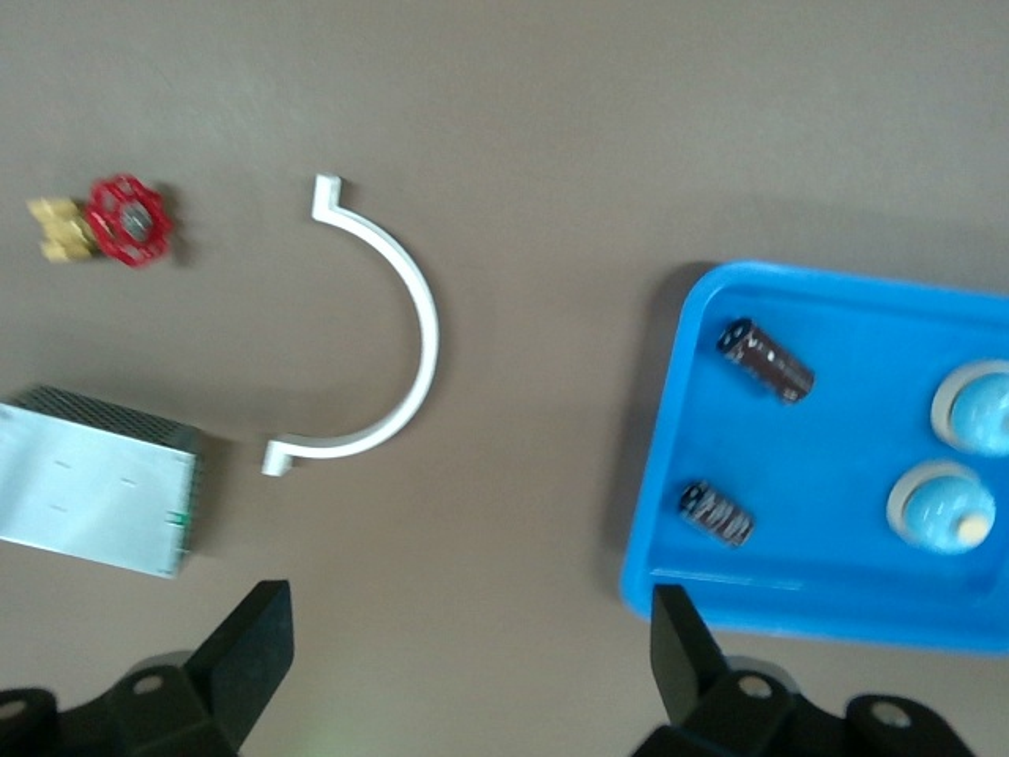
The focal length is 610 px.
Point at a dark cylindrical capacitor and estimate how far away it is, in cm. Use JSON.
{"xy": [748, 346], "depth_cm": 38.8}
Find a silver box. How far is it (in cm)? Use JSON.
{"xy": [100, 477], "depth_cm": 38.9}
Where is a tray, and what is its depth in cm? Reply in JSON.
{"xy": [822, 568], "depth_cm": 47.0}
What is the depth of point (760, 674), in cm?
10.7
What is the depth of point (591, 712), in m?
0.508
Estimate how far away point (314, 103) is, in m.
0.363
